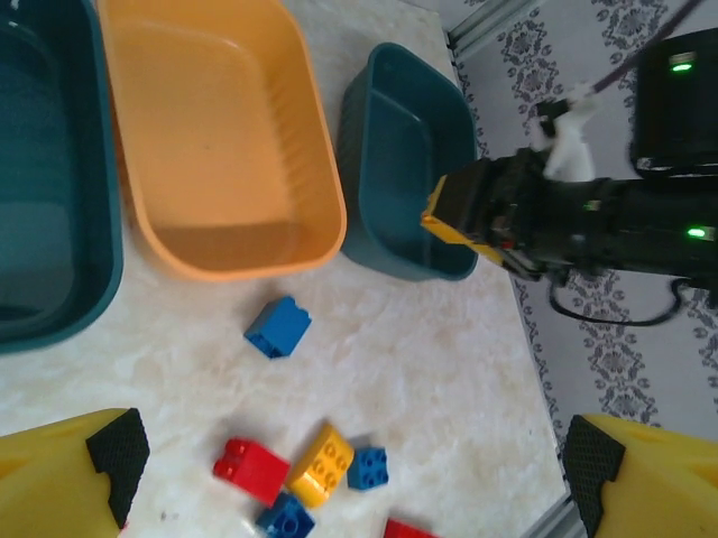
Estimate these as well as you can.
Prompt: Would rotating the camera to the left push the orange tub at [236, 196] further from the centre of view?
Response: no

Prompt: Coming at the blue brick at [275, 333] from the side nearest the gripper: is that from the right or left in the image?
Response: right

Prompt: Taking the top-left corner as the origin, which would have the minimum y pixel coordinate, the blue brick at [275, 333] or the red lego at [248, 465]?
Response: the blue brick

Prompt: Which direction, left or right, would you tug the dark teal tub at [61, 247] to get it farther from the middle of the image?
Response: left

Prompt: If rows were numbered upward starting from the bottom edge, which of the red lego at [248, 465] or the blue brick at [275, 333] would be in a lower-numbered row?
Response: the red lego

